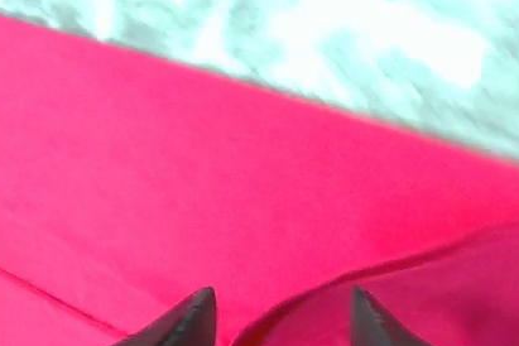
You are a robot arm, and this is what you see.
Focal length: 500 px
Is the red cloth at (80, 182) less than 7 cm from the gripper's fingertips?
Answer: no
